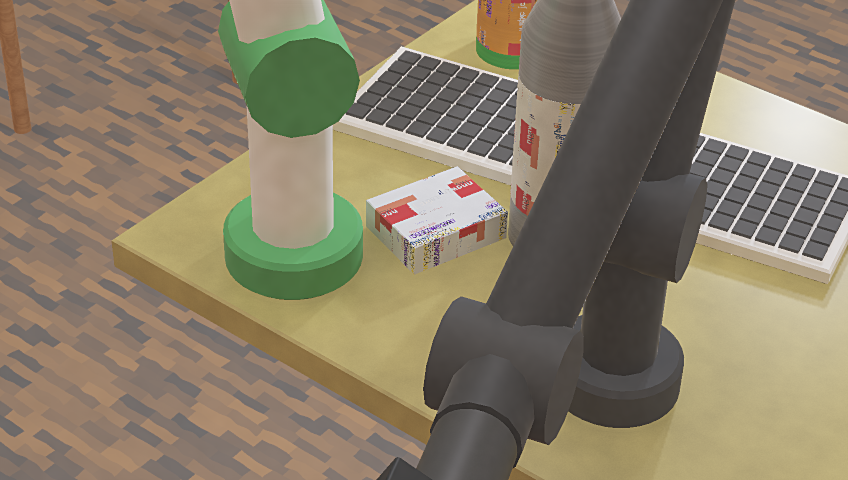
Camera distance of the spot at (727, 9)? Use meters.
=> 1.10
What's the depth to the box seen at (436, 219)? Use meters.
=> 1.32
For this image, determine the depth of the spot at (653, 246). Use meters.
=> 1.09
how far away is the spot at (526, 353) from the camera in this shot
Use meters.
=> 1.00
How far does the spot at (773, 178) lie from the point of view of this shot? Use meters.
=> 1.39
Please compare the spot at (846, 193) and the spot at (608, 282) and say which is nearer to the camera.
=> spot at (608, 282)
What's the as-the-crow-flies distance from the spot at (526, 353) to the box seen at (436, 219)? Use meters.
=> 0.34
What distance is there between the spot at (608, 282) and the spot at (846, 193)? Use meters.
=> 0.33
